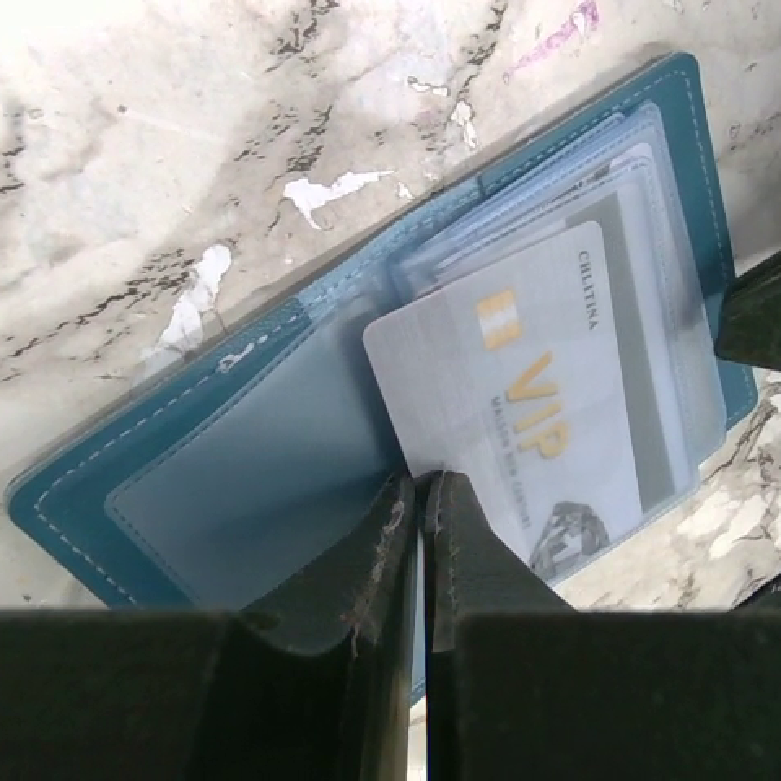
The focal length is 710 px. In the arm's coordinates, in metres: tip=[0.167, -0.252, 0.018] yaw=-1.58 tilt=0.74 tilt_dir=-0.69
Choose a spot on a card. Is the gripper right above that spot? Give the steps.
Card: pixel (493, 357)
Spot straight below the gripper: (410, 472)
Error right in the picture ≈ 0.016 m
Error up in the picture ≈ 0.027 m
Picture right, in the arm's axes = (cos(yaw), sin(yaw)) = (cos(-1.58), sin(-1.58)) = (-0.009, -1.000)
Picture up, in the arm's axes = (-sin(yaw), cos(yaw)) = (1.000, -0.009)
Move = error right × picture right + error up × picture up = 0.016 × (-0.009, -1.000) + 0.027 × (1.000, -0.009) = (0.027, -0.016) m
New position = tip + move = (0.167, -0.252) + (0.027, -0.016) = (0.194, -0.268) m
Length of the move = √(0.027² + (-0.016)²) = 0.031 m
Lined up (within 0.02 m)? 0.031 ≥ 0.02, so no
